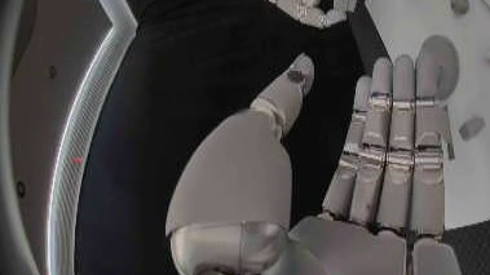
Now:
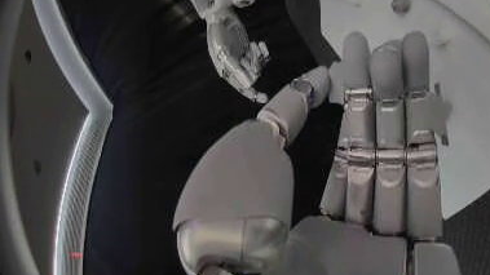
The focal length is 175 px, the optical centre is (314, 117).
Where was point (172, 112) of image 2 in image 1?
[196, 42]
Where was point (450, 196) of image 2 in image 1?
[459, 208]
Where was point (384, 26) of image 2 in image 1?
[437, 19]
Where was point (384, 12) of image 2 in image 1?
[440, 5]
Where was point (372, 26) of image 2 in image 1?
[424, 14]
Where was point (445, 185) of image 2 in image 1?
[457, 195]
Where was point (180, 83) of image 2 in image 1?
[208, 15]
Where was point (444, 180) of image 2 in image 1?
[457, 190]
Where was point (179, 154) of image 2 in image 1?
[196, 84]
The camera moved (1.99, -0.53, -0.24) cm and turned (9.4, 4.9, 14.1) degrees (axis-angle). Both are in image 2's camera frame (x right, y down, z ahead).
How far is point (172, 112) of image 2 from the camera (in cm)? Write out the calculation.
Match in image 1: (196, 42)
Lens distortion: too large to triangulate
Estimated depth ~ 91.7 cm
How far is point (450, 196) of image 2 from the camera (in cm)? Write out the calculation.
Match in image 1: (459, 208)
Lens distortion: too large to triangulate
Estimated depth ~ 15.8 cm
